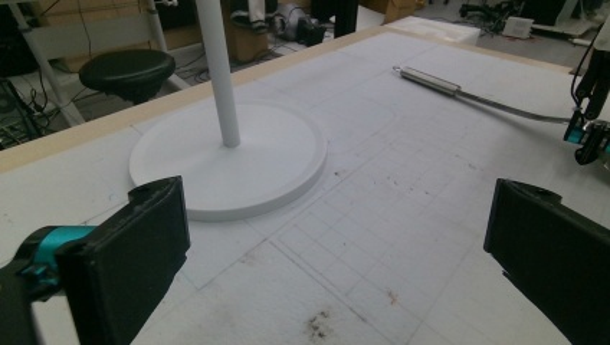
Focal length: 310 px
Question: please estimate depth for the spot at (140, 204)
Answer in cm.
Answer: 7.1

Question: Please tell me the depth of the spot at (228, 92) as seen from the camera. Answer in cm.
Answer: 30.3

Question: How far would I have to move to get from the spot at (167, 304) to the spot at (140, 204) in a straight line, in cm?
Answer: 17.4

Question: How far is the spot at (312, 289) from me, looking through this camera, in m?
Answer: 0.223

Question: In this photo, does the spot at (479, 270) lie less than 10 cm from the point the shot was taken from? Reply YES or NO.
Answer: NO

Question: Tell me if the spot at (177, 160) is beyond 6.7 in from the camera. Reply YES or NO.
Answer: YES

